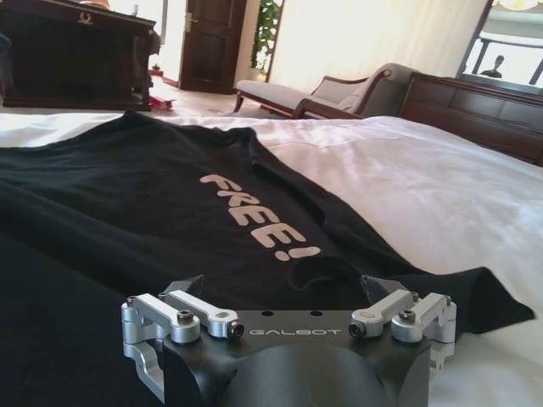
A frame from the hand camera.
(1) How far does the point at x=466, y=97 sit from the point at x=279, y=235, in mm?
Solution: 2871 millimeters
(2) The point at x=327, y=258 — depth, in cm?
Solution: 26.6 centimeters
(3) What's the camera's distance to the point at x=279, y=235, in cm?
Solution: 34.3 centimeters
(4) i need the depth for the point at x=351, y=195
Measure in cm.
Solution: 51.8 centimeters
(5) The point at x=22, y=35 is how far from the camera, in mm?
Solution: 2477 millimeters
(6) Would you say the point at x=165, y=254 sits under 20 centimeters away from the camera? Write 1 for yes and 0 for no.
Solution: 0
